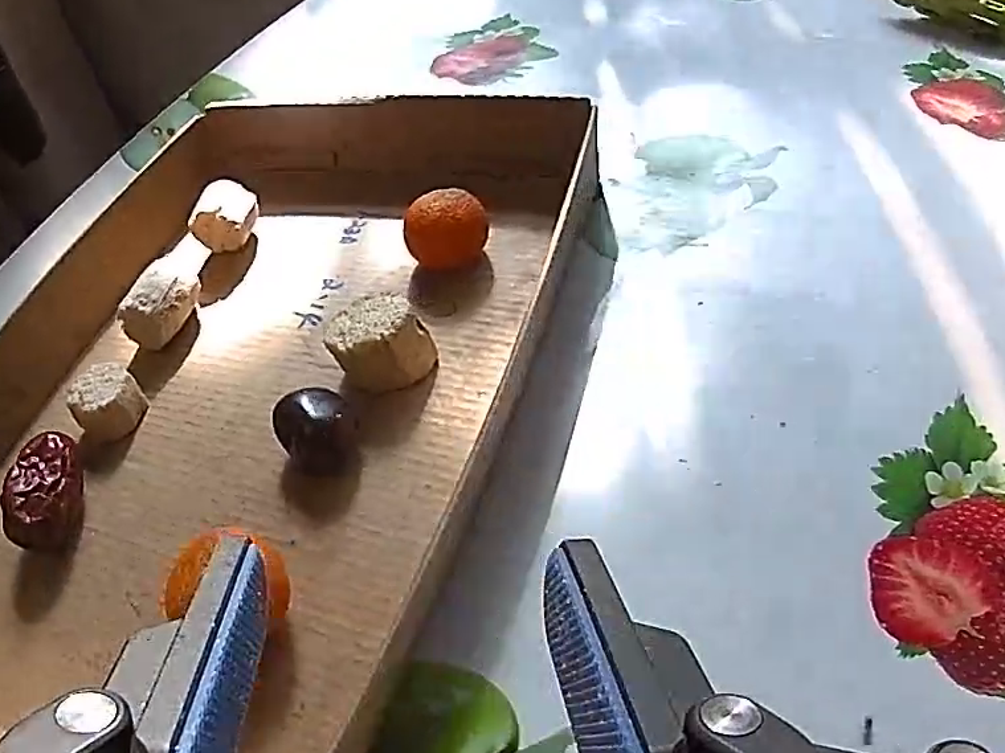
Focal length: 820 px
(1) From the camera's view, would pushing the red date on its left side make it slide toward the dark plum?
Solution: yes
(2) To find the dark plum in the image after spotting the red date, should I look right or left?
Solution: right
